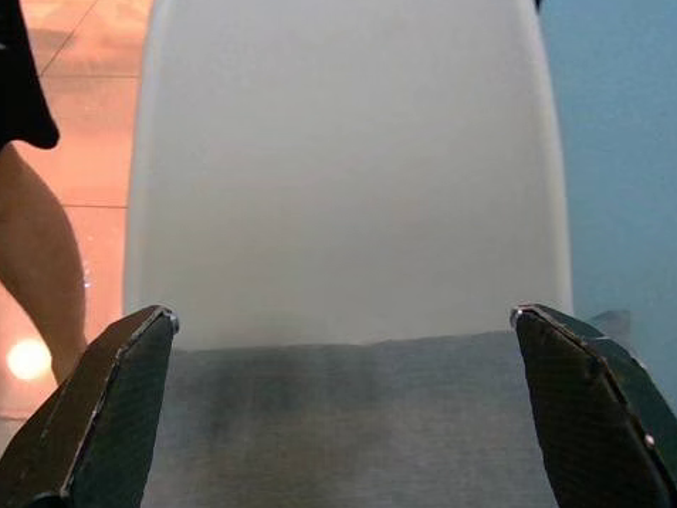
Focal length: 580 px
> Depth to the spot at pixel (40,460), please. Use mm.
66 mm
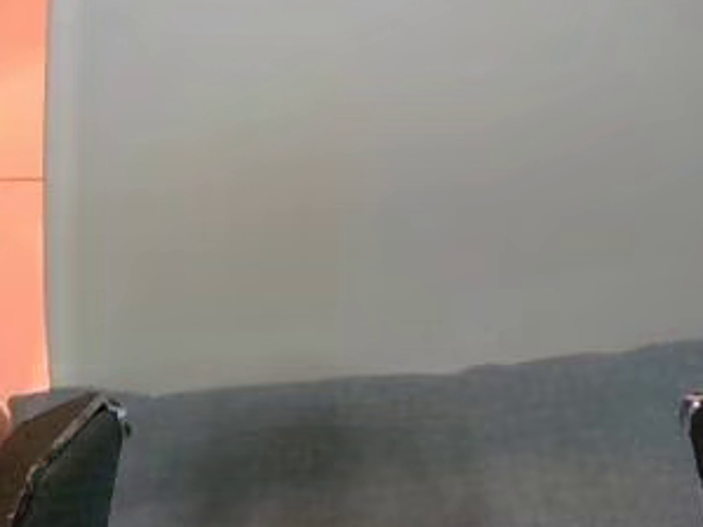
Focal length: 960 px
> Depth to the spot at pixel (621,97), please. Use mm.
404 mm
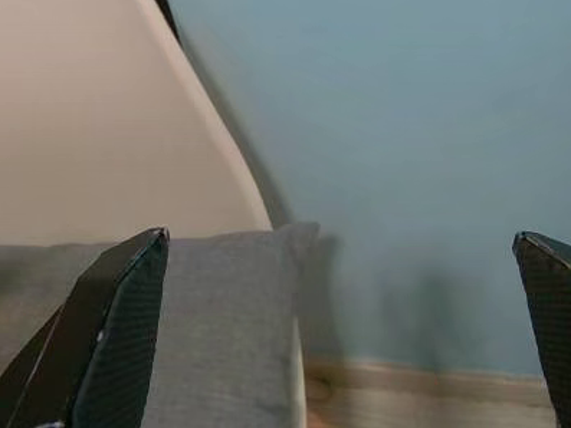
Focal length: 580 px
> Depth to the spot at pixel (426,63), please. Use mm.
421 mm
